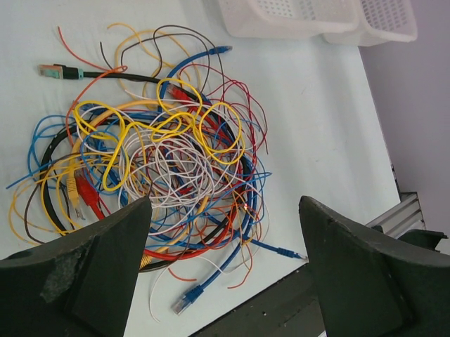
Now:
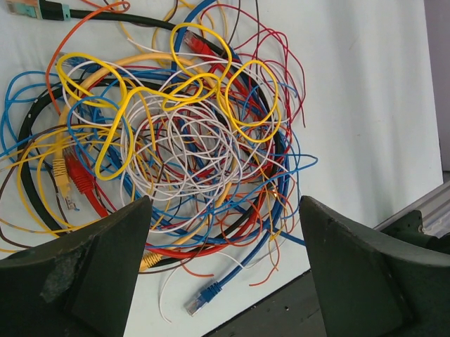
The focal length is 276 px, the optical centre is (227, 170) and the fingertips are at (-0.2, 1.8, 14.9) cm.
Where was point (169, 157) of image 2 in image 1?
[157, 177]
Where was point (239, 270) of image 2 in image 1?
[218, 274]
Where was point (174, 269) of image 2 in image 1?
[162, 272]
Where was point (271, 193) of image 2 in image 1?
[241, 207]
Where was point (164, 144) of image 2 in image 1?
[153, 167]
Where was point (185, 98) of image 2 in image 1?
[168, 131]
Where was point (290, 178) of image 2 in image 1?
[257, 195]
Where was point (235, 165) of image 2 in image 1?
[209, 183]
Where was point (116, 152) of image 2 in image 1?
[115, 174]
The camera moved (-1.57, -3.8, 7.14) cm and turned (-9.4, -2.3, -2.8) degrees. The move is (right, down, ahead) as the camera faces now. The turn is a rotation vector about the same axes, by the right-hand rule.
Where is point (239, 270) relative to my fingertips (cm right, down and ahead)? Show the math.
Same point in image 1: (218, 274)
Lens distortion: small
With the camera's turn undone = (218, 274) rotated by (9.4, 2.3, 2.8) degrees = (226, 225)
Disparity in y = 225 - 270 = -45 px
Pixels from centre = 225 - 170 = 55 px
Depth = (focal length × move down - pixels from centre × move ahead) / disparity = (276 × (-3.8) - 55 × 7.14) / (-45) = (-1048.8 - 392.7) / (-45) = -1441.5 / (-45) = 32.0 cm
Right of the camera = (x - centre x) × depth / focal length = (239 - 227) × 32.0 / 276 = 1.4 cm
Down from the camera = (y - centre y) × depth / focal length = (270 - 170) × 32.0 / 276 = 11.6 cm
Offset = (right, down, depth) - fingertips = (1.4, 11.6, 32.0) - (-0.2, 1.8, 14.9) = (1.6, 9.8, 17.1) cm
If I closed now, would that point be between the fingertips? no
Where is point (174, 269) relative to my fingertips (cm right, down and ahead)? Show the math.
Same point in image 1: (162, 272)
Lens distortion: small
With the camera's turn undone = (162, 272) rotated by (9.4, 2.3, 2.8) degrees = (173, 220)
Disparity in y = 220 - 269 = -49 px
Pixels from centre = 220 - 170 = 50 px
Depth = (focal length × move down - pixels from centre × move ahead) / disparity = (276 × (-3.8) - 50 × 7.14) / (-49) = (-1048.8 - 357) / (-49) = -1405.8 / (-49) = 28.7 cm
Right of the camera ≈ -5.5 cm
Down from the camera ≈ 10.5 cm
Offset = (right, down, depth) - fingertips = (-5.5, 10.5, 28.7) - (-0.2, 1.8, 14.9) = (-5.3, 8.7, 13.8) cm
If I closed now, would that point be between the fingertips? no
